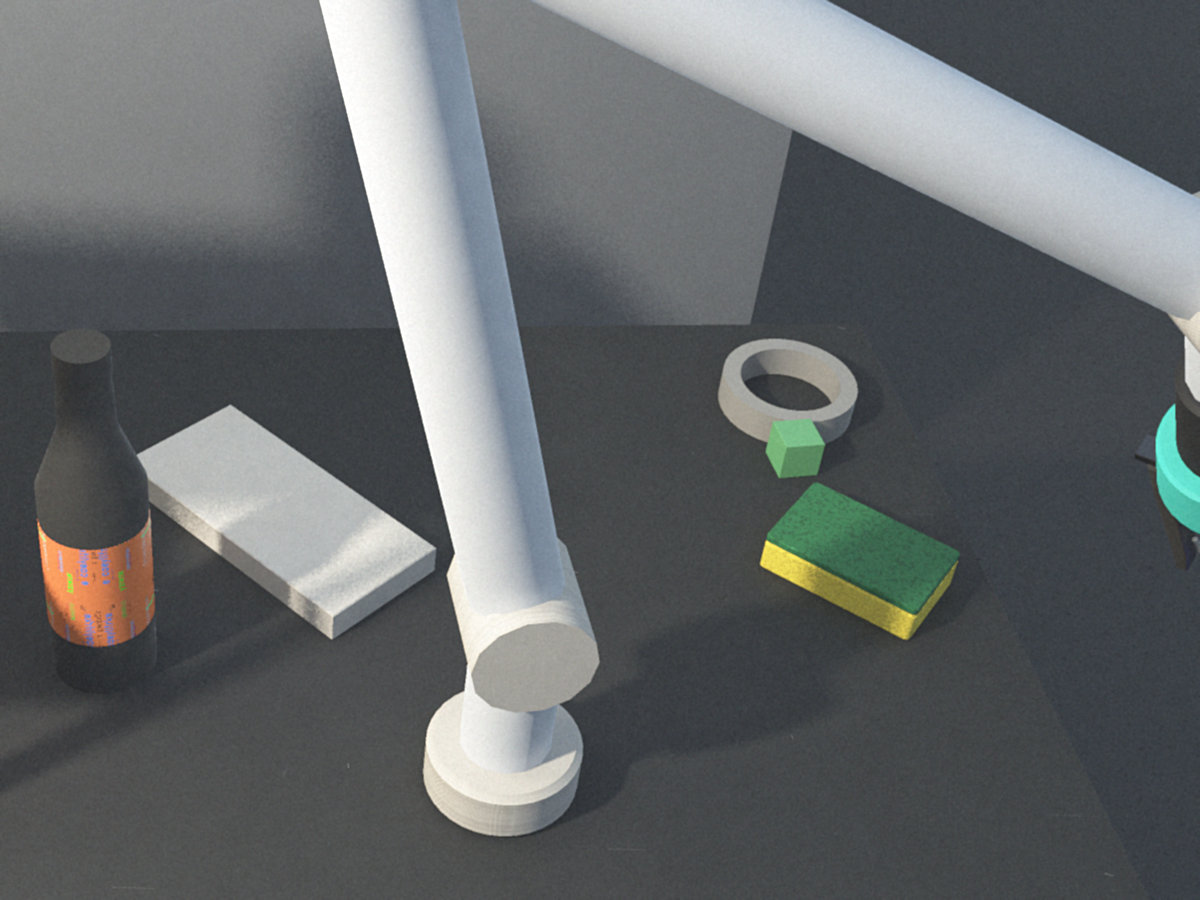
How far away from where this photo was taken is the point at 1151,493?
228.7 cm

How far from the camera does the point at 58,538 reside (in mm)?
951

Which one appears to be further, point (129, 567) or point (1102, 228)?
point (129, 567)

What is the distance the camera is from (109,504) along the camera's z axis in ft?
3.084

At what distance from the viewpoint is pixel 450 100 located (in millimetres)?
697

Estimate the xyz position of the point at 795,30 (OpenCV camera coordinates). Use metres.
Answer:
(0.077, -0.166, 0.693)

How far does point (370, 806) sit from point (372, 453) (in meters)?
0.309

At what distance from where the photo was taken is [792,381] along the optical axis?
1.349 m

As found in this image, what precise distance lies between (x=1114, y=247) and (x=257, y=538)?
57.7cm

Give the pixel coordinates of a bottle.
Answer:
(94, 528)

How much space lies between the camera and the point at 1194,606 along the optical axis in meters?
2.126

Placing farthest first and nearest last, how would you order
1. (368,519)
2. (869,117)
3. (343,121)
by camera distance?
(343,121), (368,519), (869,117)

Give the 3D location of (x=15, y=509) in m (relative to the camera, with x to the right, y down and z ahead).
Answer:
(-0.379, 0.039, 1.135)

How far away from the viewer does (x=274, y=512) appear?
1.132 meters

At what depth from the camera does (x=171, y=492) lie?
1134 millimetres

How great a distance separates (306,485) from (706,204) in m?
0.621

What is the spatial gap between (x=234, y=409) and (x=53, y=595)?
0.254 metres

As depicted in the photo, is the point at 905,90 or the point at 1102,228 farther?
the point at 1102,228

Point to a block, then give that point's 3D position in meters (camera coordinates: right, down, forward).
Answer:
(795, 448), at (0.138, -0.001, 1.240)
